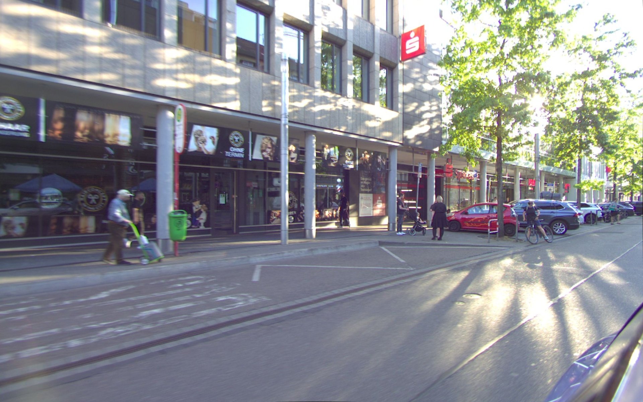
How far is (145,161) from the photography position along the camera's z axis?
11494 millimetres

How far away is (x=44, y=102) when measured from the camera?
734 cm

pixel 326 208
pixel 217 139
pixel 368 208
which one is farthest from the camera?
pixel 368 208

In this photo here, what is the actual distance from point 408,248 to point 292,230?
231 inches

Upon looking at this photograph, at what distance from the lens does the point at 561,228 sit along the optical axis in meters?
16.3

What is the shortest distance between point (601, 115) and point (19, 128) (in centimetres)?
2895

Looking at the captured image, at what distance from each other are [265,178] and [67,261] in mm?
8252

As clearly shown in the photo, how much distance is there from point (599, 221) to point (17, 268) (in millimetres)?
30964

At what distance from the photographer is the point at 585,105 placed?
22462mm

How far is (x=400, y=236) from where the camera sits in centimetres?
1291

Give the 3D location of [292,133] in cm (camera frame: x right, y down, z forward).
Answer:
(-94, -239, 1290)

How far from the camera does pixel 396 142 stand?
15.3m

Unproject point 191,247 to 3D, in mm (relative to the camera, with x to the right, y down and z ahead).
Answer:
(-3595, 1394, 9525)

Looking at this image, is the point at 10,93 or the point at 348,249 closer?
the point at 10,93

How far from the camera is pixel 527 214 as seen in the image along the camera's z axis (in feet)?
44.2

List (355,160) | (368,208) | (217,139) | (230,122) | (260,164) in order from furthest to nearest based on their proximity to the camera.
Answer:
(368,208) → (260,164) → (355,160) → (230,122) → (217,139)

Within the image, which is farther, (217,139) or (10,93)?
(217,139)

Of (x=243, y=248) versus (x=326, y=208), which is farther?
(x=326, y=208)

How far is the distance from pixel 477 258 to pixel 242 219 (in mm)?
8919

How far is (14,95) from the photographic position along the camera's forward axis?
7.03 metres

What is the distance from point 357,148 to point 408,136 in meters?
3.21

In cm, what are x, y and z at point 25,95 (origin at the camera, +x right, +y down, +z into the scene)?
(-626, -209, 714)

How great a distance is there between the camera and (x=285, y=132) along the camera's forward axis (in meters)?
12.9
